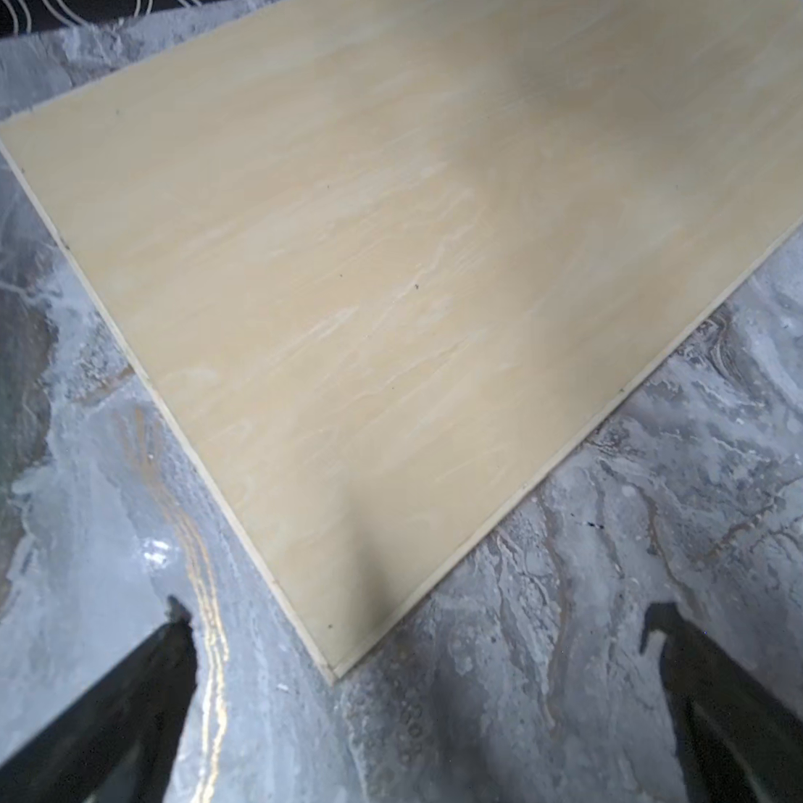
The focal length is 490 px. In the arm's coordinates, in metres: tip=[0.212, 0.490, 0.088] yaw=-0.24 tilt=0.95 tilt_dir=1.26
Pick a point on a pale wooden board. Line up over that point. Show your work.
Pale wooden board: at (406, 211)
Going straight down, the gripper lands at: (410, 651)
Gap right in the image: about -0.007 m
Gap up in the image: about 0.177 m
Image right, in the arm's axes = (cos(yaw), sin(yaw)) = (cos(-0.24), sin(-0.24)) = (0.971, -0.238)
Image up, in the arm's axes = (-sin(yaw), cos(yaw)) = (0.238, 0.971)
Move = gap right * image right + gap up * image up = -0.007 * (0.971, -0.238) + 0.177 * (0.238, 0.971) = (0.035, 0.174) m
Target = tip + move = (0.212, 0.490) + (0.035, 0.174) = (0.247, 0.664) m
Distance to move = sqrt(0.035^2 + 0.174^2) = 0.177 m
Lined up already (within 0.02 m)? 0.177 >= 0.02, so no
